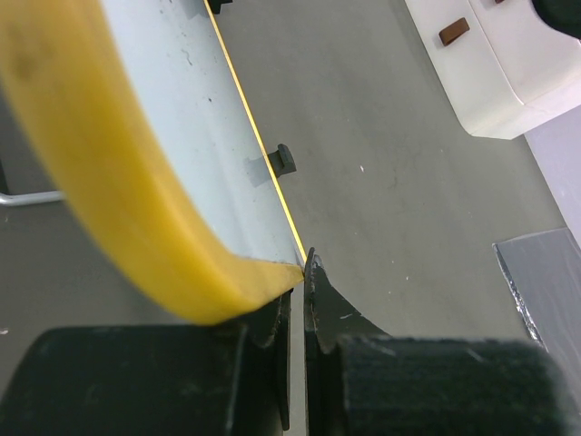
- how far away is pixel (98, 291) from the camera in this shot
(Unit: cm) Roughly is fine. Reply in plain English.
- Looks like 17 centimeters.
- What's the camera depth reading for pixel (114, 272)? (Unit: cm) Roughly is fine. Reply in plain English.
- The camera is 18 centimeters from pixel (114, 272).
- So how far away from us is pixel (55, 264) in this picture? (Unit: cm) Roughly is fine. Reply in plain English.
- That's 16 centimeters.
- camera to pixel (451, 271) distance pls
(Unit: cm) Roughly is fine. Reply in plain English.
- It's about 36 centimeters away.
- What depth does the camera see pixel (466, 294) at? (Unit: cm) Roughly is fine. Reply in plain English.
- Maybe 36 centimeters.
